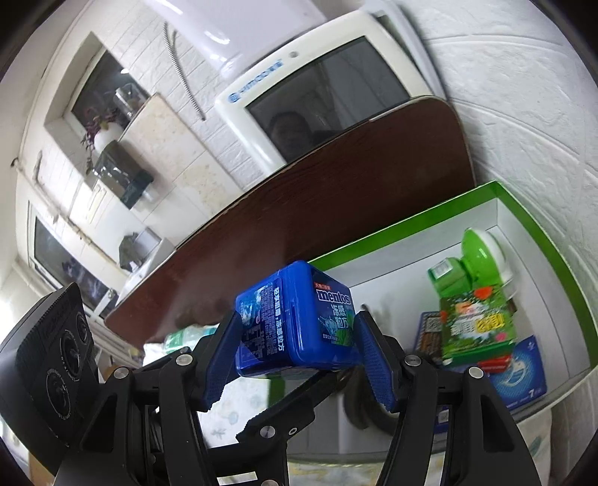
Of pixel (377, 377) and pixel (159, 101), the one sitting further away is pixel (159, 101).
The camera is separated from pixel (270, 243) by 10.0 inches.
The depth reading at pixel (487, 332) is 4.4 inches.
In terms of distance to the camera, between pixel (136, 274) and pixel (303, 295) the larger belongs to pixel (136, 274).
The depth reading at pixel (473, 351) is 4.4 inches.
